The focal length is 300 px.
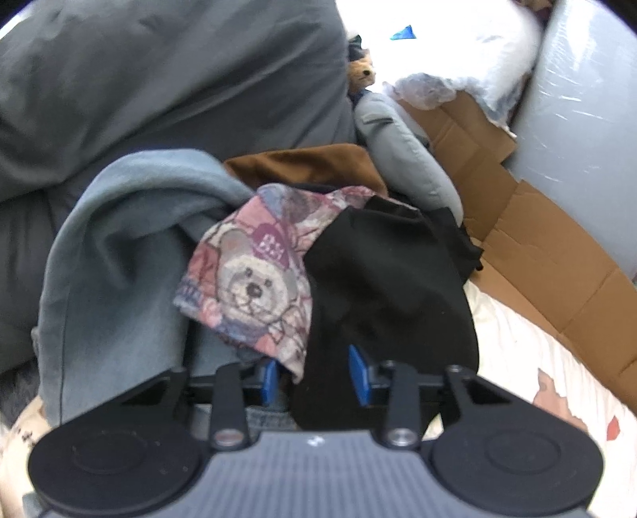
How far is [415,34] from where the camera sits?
51.7 centimetres

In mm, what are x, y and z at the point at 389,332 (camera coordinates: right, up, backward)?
(64, -48, -244)

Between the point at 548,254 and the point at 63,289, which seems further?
the point at 548,254

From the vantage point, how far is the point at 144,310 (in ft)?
0.540

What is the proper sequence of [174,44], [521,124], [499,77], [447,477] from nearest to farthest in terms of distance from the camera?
[447,477], [174,44], [499,77], [521,124]

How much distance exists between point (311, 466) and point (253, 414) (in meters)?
0.128

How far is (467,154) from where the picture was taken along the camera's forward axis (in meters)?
0.534

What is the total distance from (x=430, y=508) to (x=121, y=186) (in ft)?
0.473

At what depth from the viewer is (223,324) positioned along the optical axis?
12.4 centimetres

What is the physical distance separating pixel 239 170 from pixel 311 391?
260 mm

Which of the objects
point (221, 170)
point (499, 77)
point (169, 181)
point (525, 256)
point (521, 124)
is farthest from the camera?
point (525, 256)

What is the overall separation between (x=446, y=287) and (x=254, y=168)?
10.29 inches

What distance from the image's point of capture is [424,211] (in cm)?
43.4

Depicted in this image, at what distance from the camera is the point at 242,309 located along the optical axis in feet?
0.417

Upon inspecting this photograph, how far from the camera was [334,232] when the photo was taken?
0.235m

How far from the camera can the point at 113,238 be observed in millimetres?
132

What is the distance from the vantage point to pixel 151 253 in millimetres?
162

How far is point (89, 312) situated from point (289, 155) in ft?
0.927

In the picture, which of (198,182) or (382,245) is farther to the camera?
(382,245)

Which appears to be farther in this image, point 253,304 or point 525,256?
point 525,256

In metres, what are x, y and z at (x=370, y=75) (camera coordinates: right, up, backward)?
(0.102, 0.372, -0.439)

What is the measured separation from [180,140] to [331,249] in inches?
8.21

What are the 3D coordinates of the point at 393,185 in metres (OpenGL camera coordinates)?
(0.122, 0.143, -0.428)
